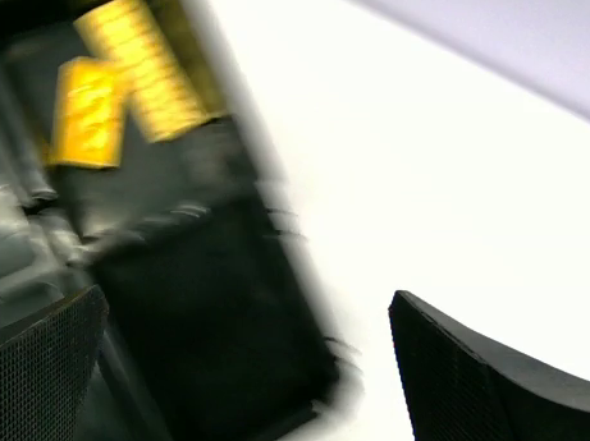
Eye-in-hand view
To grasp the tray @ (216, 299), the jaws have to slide left.
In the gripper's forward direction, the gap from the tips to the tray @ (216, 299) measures 11.9 centimetres.
